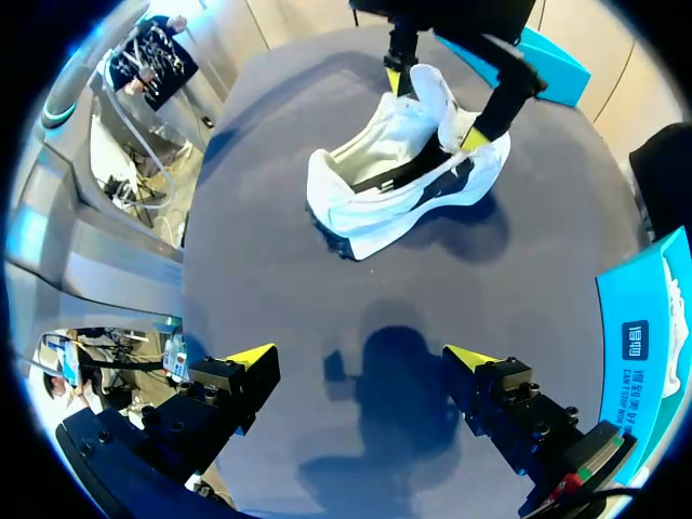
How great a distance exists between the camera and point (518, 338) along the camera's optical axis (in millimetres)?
209

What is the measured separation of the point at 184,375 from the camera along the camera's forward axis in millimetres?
663

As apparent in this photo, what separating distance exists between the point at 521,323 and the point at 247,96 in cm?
72.5

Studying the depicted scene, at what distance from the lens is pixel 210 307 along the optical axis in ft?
0.898

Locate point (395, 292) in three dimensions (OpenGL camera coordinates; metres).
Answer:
(0.038, -0.029, -0.245)

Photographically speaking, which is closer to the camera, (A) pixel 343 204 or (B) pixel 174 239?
(A) pixel 343 204

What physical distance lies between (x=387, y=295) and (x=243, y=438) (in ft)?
0.944

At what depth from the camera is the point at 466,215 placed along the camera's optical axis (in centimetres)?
25.4

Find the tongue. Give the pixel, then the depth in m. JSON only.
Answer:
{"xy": [433, 96], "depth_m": 0.168}

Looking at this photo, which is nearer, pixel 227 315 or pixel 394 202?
pixel 394 202

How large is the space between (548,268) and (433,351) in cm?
18.9

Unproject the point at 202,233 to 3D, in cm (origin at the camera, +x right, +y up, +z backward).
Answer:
(-26.2, 5.5, -30.9)

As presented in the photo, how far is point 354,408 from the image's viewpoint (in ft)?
0.717

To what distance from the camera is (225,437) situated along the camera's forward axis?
4.8cm

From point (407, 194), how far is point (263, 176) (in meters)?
0.244

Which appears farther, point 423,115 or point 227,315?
point 227,315

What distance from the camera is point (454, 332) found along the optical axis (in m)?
0.225

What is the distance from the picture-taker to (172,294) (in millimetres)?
517
